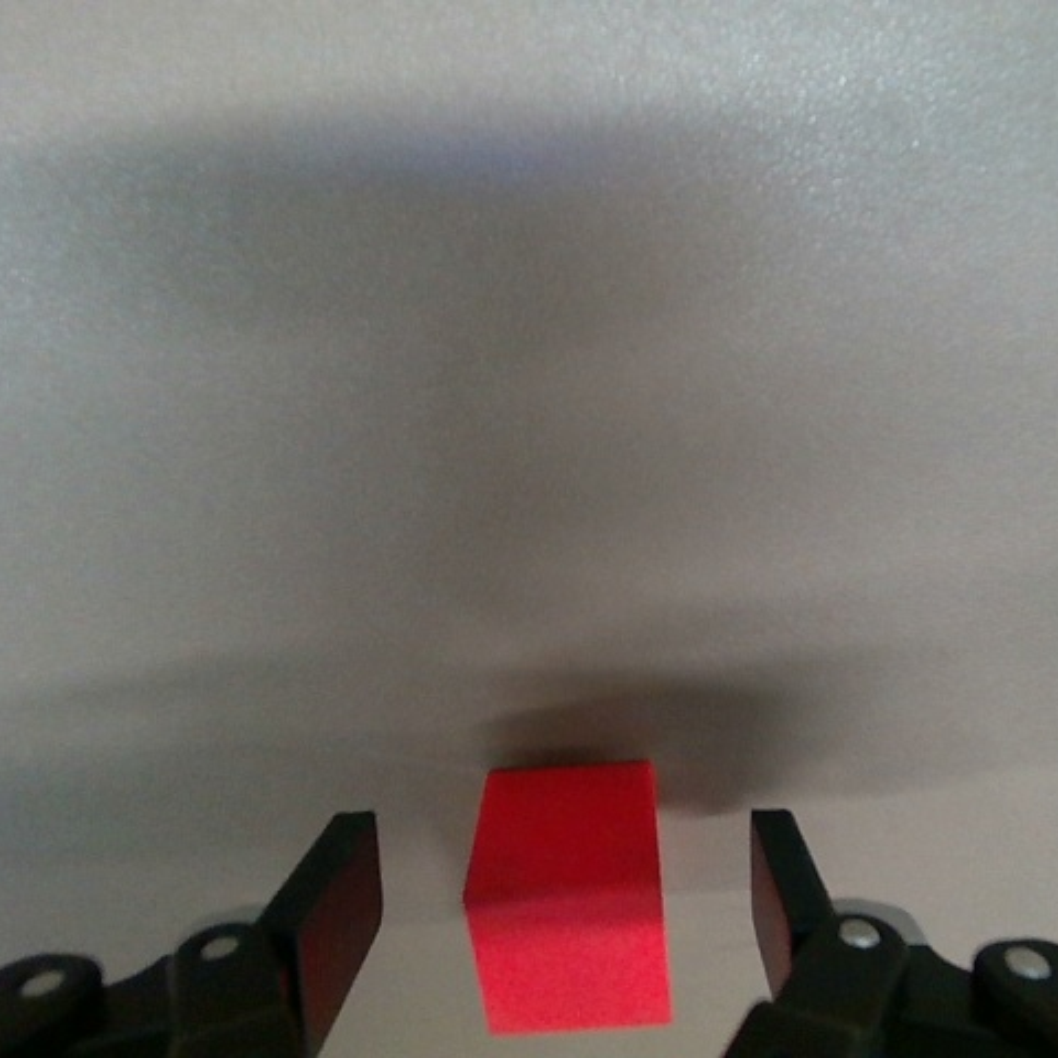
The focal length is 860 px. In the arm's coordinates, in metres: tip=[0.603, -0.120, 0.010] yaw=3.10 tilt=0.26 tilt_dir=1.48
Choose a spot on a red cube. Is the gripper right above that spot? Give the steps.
Red cube: at (565, 924)
Where the gripper would land: (563, 842)
Gap right in the picture ~ 0.001 m
Gap up in the picture ~ -0.004 m
Picture right, in the arm's axes = (cos(yaw), sin(yaw)) = (cos(3.10), sin(3.10)) = (-0.999, 0.042)
Picture up, in the arm's axes = (-sin(yaw), cos(yaw)) = (-0.042, -0.999)
Move = gap right * picture right + gap up * picture up = 0.001 * (-0.999, 0.042) + (-0.004) * (-0.042, -0.999) = (-0.001, 0.004) m
Goal = tip + move = (0.603, -0.120) + (-0.001, 0.004) = (0.602, -0.116) m
Length of the move = sqrt((-0.001)**2 + 0.004**2) = 0.004 m
Lined up (within 0.02 m)? 0.004 < 0.02, so yes
